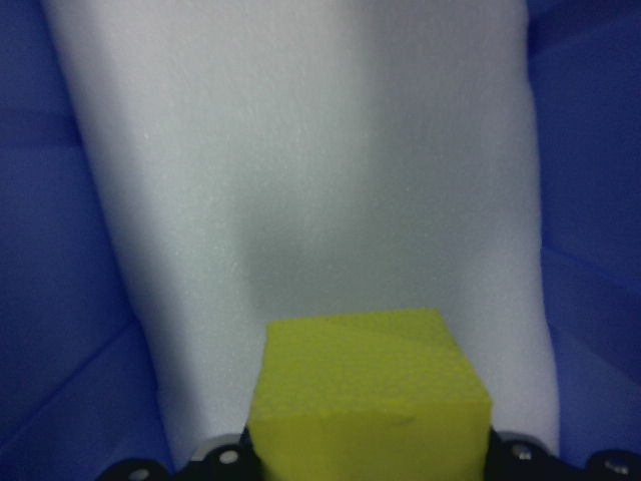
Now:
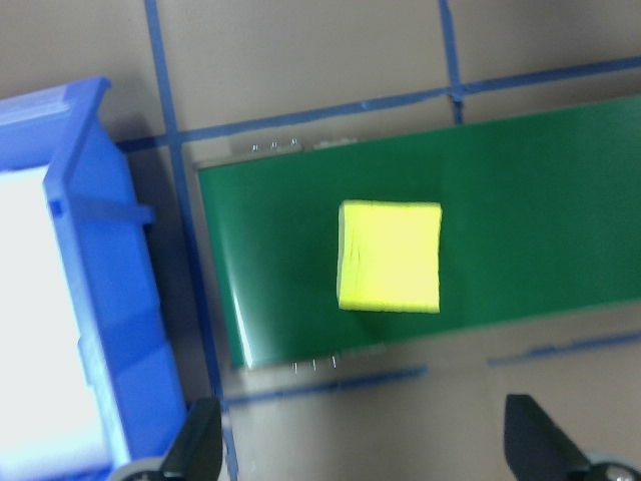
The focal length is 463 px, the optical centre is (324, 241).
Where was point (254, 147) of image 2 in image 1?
out of view
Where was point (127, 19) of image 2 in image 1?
out of view
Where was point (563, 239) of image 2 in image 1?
out of view
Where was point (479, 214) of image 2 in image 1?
out of view
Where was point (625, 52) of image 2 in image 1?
out of view
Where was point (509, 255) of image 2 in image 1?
out of view
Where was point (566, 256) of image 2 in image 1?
out of view
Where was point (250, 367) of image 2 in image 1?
out of view
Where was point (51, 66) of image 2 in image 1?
out of view
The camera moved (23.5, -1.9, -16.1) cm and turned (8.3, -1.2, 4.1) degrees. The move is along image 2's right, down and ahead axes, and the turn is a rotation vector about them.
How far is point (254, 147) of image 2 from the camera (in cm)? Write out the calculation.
In image 1: out of view, so can't triangulate
Depth ≈ 39.6 cm
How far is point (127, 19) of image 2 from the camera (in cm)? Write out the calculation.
In image 1: out of view, so can't triangulate
Depth ≈ 39.5 cm
